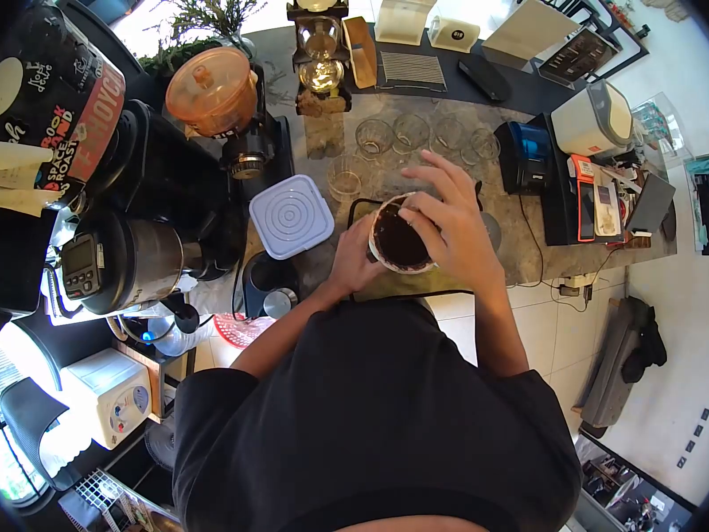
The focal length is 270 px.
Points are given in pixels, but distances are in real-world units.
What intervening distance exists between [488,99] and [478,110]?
54 millimetres

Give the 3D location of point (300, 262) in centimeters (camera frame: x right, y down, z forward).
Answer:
(-11.2, -0.8, 56.4)

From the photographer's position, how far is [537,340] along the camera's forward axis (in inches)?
65.59

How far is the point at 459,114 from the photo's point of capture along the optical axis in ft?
1.907

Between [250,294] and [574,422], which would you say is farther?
[574,422]

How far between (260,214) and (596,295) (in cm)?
258.1

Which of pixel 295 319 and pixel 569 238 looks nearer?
pixel 295 319

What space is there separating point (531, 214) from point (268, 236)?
64.7 centimetres

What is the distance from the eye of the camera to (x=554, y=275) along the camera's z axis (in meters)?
0.623

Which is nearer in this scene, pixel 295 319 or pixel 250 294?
pixel 295 319

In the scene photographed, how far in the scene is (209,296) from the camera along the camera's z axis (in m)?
0.557

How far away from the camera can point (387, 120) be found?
0.570 meters

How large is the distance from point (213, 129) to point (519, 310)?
1958 mm

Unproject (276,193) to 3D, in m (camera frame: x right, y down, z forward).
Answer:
(-0.114, -0.106, 0.380)

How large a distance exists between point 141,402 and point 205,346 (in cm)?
59.2

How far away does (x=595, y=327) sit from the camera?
1666 mm

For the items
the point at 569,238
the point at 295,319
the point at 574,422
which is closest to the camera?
the point at 295,319

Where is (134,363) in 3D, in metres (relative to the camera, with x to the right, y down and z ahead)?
(-1.057, 0.467, 0.925)

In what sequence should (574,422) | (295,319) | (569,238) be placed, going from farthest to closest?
(574,422), (569,238), (295,319)

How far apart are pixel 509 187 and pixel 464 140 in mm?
164

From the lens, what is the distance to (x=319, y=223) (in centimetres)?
38.6

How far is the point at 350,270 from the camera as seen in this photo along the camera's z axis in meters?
0.483

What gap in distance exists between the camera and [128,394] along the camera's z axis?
0.830 meters
